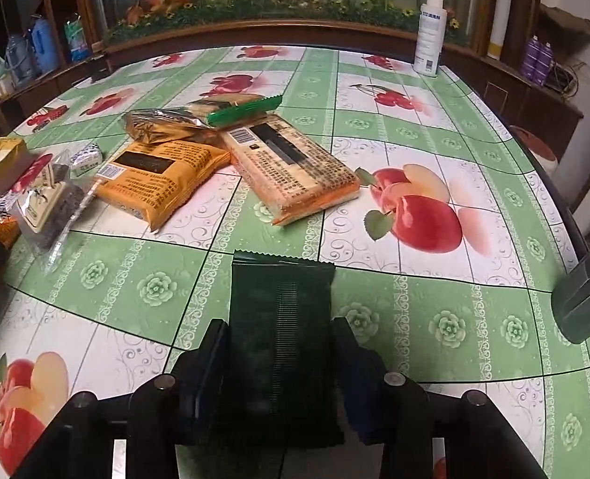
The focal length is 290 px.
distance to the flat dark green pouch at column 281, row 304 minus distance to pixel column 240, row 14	-807 mm
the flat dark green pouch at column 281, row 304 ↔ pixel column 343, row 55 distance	488 mm
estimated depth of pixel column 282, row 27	919 mm
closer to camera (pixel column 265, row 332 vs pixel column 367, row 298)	Pixel column 265, row 332
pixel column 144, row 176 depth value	171 mm
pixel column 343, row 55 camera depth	438 mm
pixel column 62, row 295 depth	131 mm
